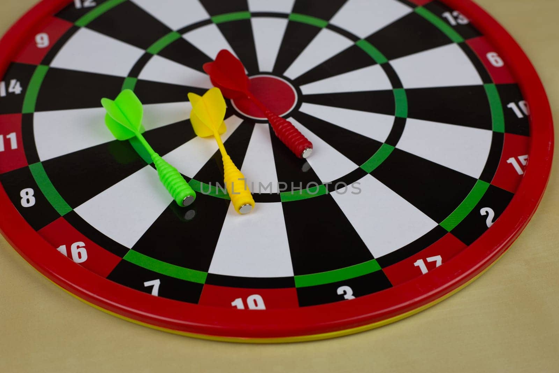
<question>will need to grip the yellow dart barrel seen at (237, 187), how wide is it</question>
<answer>about 12 mm</answer>
